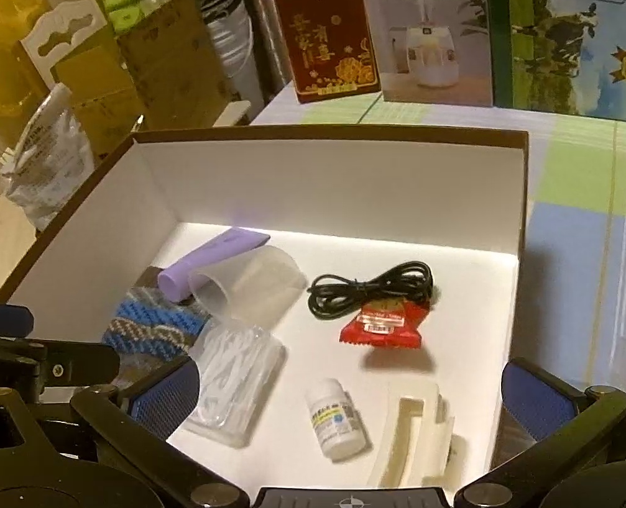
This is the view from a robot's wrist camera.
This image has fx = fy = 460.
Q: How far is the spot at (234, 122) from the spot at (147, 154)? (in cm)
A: 94.9 centimeters
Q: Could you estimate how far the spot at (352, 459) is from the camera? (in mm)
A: 270 millimeters
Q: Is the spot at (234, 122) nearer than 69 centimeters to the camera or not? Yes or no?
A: no
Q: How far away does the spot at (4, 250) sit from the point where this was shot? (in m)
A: 1.126 meters
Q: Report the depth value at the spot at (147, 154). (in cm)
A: 40.9 centimeters
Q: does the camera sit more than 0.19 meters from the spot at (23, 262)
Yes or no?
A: yes
